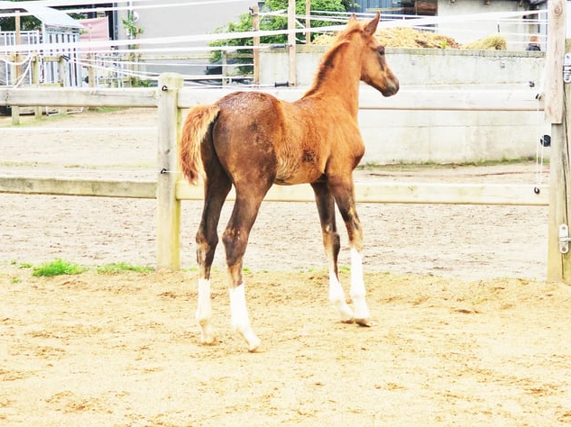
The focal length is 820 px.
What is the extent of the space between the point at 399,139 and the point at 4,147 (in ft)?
20.8

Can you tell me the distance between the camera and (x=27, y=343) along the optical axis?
4.27m

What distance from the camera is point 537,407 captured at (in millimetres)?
3124

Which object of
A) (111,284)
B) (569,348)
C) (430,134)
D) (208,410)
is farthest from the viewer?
(430,134)

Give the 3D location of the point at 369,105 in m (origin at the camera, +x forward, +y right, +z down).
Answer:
(5.61, 0.57, -0.74)

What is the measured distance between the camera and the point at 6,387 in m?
3.40

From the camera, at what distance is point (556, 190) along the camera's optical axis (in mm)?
5544

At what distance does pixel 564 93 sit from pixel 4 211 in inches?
244

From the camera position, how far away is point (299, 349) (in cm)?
414

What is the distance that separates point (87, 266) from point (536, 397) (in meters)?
4.07

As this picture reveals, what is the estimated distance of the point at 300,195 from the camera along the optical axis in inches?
225

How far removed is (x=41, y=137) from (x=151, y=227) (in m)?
6.41

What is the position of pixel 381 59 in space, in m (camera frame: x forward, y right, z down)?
(4.91, 0.57, -0.93)

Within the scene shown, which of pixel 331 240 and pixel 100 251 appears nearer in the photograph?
pixel 331 240

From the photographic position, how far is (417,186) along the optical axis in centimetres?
562

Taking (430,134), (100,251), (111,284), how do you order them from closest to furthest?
(111,284), (100,251), (430,134)

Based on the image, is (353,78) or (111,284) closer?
(353,78)

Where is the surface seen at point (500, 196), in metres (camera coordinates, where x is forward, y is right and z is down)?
(5.57, 1.45, -0.11)

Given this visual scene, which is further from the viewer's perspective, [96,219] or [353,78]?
[96,219]

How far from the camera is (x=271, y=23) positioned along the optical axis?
17842mm

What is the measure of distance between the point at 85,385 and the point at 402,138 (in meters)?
9.40

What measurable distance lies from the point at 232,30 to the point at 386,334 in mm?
15769

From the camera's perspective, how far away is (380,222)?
8575 millimetres
